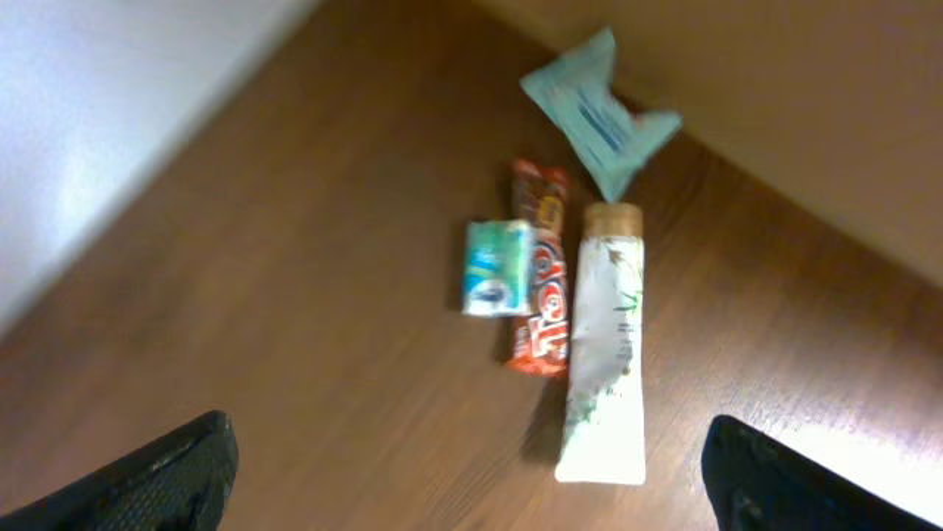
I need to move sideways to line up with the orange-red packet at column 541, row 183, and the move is 6 centimetres to the right.
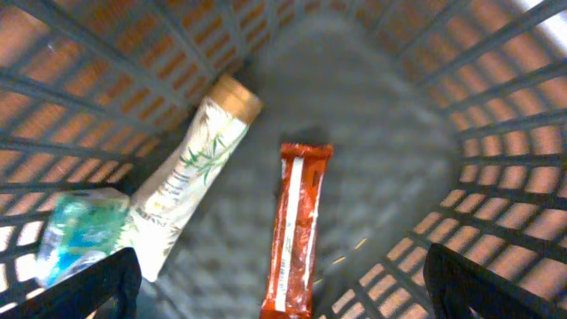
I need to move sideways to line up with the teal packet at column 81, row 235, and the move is 16 centimetres to the left.
